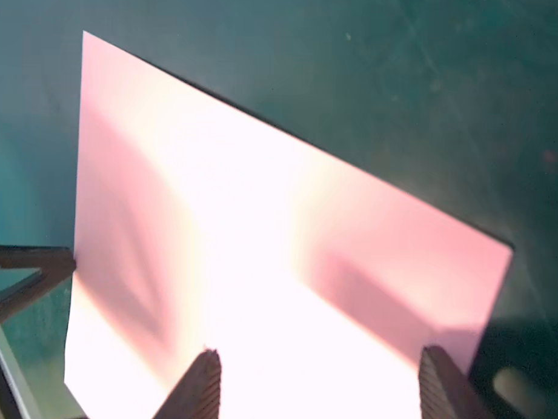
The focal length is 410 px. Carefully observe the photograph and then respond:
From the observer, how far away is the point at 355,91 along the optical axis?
97 millimetres

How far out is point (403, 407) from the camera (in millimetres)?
108

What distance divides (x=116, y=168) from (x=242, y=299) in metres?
0.09

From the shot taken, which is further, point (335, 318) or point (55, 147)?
point (55, 147)

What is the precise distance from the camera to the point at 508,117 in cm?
7.5

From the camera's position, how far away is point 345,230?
10.8 centimetres

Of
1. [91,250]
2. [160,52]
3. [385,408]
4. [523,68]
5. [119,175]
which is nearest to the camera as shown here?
[523,68]

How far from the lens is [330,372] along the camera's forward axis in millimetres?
122

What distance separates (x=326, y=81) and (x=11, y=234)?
0.29 m

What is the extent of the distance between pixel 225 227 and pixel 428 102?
0.08 metres

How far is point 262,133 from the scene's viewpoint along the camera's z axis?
0.12 meters

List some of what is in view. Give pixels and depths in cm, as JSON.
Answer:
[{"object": "sheet", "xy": [266, 213], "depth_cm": 12.7}]

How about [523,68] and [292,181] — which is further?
[292,181]

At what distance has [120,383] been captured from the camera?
0.22 meters

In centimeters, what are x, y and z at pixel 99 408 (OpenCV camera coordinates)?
(-9.5, 9.7, 24.9)

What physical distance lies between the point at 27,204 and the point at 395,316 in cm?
26.1

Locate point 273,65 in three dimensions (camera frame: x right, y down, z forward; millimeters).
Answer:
(-1, -39, 113)

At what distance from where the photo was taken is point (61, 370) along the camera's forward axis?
0.29m
